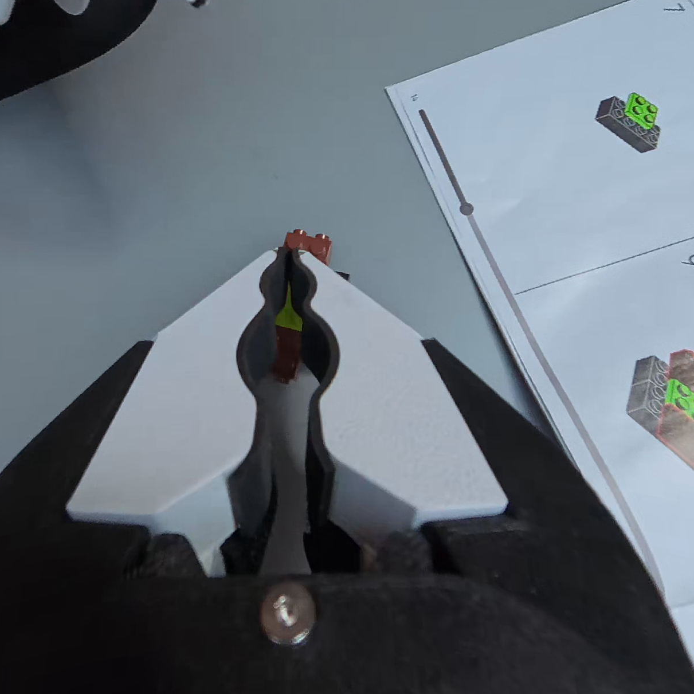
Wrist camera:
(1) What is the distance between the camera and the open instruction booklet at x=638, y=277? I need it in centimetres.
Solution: In camera coordinates, the open instruction booklet at x=638, y=277 has a depth of 16.2 centimetres.
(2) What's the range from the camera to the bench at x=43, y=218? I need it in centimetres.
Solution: From the lens, the bench at x=43, y=218 is about 17.5 centimetres away.
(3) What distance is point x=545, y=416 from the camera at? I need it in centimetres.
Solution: Point x=545, y=416 sits 15.8 centimetres from the camera.
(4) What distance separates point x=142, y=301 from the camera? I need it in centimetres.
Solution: Point x=142, y=301 appears at a camera distance of 16.8 centimetres.
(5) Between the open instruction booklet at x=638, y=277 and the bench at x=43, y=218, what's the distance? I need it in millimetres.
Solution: The distance from the open instruction booklet at x=638, y=277 to the bench at x=43, y=218 is 225 millimetres.
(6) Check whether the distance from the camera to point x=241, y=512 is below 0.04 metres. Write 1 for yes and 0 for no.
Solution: 0
